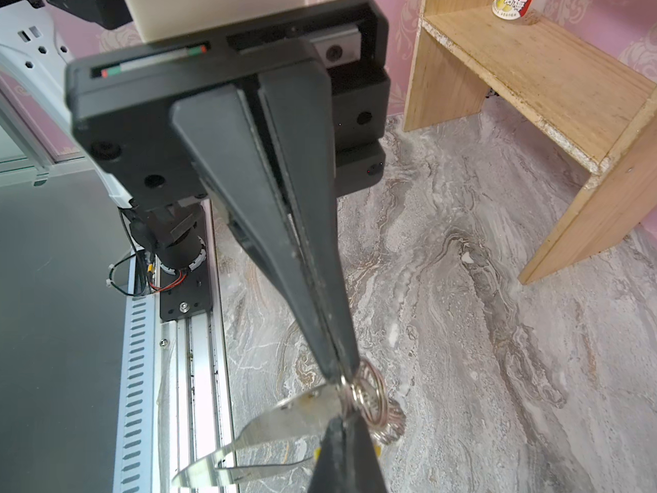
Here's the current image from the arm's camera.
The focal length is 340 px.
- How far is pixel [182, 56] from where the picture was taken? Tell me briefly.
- 3.9 in from the camera.
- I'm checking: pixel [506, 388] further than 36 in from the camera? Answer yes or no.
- no
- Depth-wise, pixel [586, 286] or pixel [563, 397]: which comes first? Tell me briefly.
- Looks like pixel [563, 397].
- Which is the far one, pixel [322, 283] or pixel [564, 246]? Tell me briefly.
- Pixel [564, 246] is the more distant one.
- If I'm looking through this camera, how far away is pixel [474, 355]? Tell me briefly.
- Estimated at 18.0 in.
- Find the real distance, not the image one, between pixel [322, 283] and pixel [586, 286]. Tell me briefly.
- Close to 23.0 in.
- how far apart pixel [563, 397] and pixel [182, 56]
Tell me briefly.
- About 20.6 in, straight-line.
